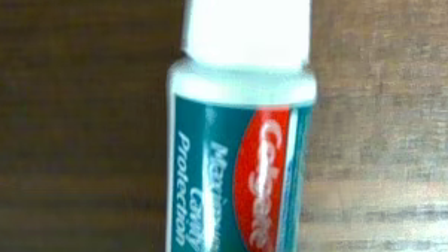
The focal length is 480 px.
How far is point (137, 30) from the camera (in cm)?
8.7
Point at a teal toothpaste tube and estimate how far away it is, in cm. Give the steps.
Position in the image: (241, 82)
Edges: (168, 173), (301, 177)
Size in pixels = sqrt((301 - 168)^2 + (177 - 173)^2) = 133 px
True size: about 2.1 cm
Depth = focal length * true size / size in pixels = 480 * 2.1 / 133 = 7.6 cm
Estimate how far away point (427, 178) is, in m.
0.09
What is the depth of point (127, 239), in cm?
9.9
